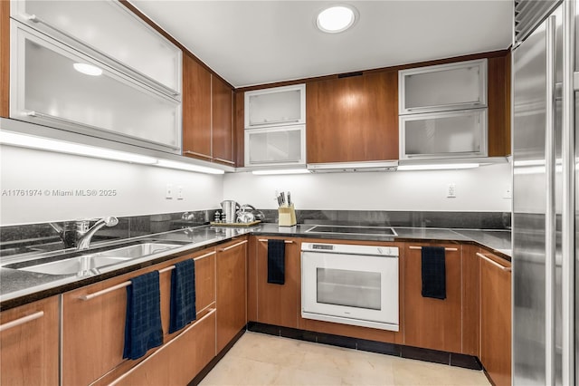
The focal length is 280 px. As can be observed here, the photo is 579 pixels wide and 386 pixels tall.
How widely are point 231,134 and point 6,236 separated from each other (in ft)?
6.17

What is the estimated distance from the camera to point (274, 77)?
8.80 ft

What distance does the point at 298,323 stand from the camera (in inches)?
92.6

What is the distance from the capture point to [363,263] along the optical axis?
216 cm

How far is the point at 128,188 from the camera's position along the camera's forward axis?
6.62 feet

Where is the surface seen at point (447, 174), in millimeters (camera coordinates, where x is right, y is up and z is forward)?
(1448, 170, 2584)

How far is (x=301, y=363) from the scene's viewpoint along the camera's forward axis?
2061 millimetres

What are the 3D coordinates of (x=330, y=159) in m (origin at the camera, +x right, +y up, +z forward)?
(0.38, 0.32, 2.62)

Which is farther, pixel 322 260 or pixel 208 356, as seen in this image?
pixel 322 260

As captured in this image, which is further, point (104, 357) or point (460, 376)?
point (460, 376)

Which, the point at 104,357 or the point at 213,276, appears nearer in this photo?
the point at 104,357

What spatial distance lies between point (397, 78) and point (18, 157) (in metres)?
2.64

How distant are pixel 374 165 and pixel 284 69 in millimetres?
1167

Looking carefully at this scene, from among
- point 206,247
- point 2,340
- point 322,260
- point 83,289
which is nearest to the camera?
point 2,340

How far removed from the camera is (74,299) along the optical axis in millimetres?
1048

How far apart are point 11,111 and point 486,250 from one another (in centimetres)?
253

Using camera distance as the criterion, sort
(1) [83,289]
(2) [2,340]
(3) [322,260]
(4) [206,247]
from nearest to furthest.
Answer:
(2) [2,340] → (1) [83,289] → (4) [206,247] → (3) [322,260]

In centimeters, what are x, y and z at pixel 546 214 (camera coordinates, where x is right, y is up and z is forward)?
(68, -6, 74)

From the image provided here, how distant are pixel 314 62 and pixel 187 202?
1697 mm

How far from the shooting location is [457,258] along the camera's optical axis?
6.63ft

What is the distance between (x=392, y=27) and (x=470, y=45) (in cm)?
72

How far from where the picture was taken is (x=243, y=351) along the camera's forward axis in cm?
221

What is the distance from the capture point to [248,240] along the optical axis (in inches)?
98.5
